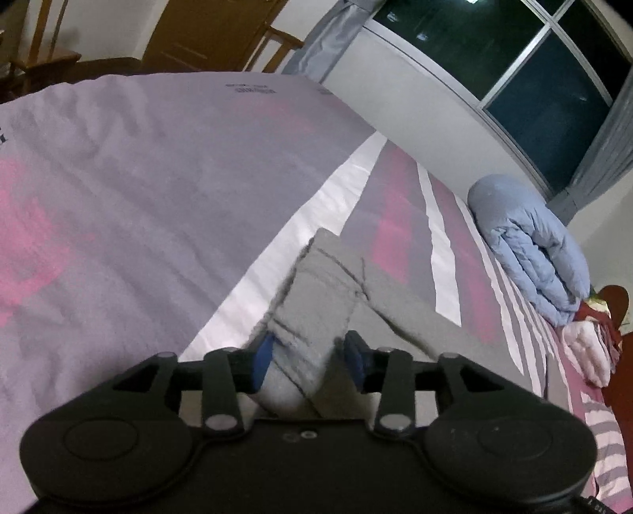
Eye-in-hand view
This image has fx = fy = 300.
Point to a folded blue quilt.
(534, 252)

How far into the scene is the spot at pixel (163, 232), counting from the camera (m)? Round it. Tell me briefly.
Roughly 0.19 metres.

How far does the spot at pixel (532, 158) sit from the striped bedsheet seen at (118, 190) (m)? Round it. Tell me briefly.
Best guess: 2.04 metres.

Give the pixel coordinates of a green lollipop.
I can't answer that: there isn't a green lollipop in the photo.

